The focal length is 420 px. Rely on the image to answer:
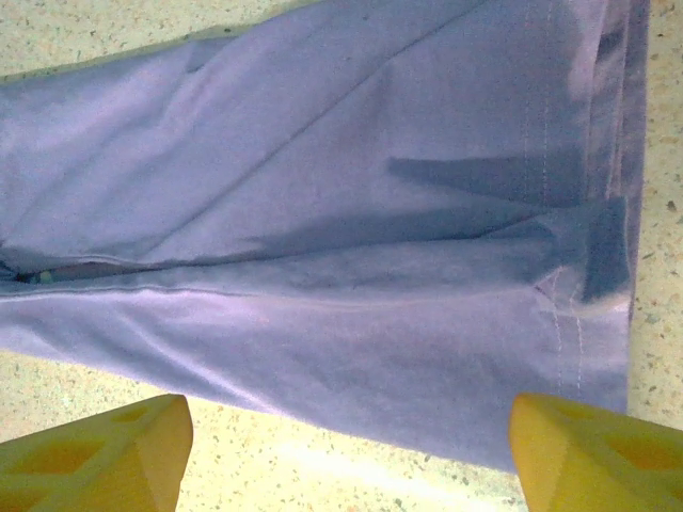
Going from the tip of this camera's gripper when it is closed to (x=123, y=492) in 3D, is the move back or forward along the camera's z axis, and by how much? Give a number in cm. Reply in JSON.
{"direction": "back", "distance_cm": 2.5}

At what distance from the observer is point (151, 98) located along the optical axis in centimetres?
24.1

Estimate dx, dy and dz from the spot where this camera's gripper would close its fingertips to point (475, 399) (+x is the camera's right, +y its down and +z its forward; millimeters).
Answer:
(54, 24, 81)

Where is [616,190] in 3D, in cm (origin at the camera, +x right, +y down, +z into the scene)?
(9.7, -2.5, 14.7)

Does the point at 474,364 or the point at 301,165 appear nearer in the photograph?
the point at 474,364

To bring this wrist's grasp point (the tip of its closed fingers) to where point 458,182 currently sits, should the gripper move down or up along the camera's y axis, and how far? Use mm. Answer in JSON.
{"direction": "up", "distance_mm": 66}

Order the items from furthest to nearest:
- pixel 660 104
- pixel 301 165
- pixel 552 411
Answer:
pixel 301 165 > pixel 660 104 > pixel 552 411

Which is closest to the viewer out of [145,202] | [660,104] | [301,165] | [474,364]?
[660,104]

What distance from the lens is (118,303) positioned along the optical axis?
249 mm

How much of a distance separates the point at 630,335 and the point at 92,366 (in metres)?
0.298

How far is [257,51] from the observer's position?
0.208m

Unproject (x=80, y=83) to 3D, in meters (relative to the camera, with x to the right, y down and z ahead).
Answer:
(-0.168, -0.113, 0.264)

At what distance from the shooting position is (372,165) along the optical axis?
7.33 inches

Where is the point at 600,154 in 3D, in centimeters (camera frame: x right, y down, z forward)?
(9.2, -3.8, 14.8)

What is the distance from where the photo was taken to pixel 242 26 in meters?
0.213

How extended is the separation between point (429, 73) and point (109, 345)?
0.805 ft

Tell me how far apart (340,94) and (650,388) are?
17.0cm

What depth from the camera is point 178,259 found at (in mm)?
235

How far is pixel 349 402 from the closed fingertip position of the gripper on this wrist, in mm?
112

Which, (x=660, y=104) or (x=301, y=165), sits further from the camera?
(x=301, y=165)

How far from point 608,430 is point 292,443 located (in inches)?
6.88

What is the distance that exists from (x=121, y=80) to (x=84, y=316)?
0.488 ft

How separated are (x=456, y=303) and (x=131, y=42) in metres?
0.240

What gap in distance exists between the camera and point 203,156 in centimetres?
22.8

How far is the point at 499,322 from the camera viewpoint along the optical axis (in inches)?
6.52

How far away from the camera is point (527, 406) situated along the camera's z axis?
85 mm

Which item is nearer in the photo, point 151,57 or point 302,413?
point 302,413
